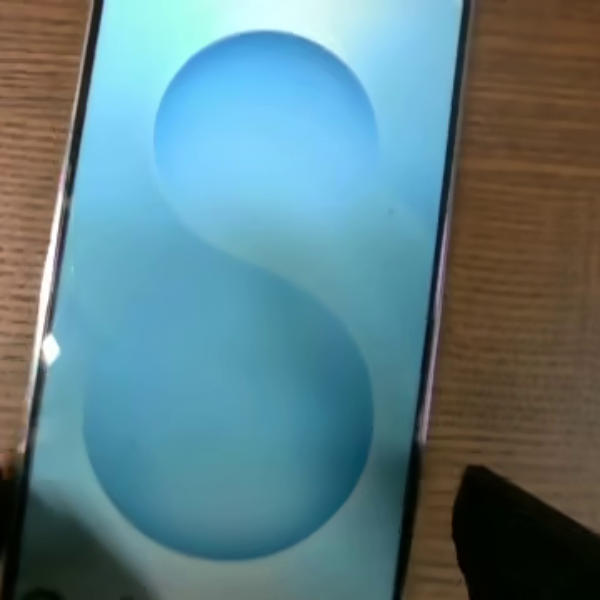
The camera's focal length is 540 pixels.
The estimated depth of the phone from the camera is ten centimetres.
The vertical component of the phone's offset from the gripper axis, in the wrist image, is two centimetres up.
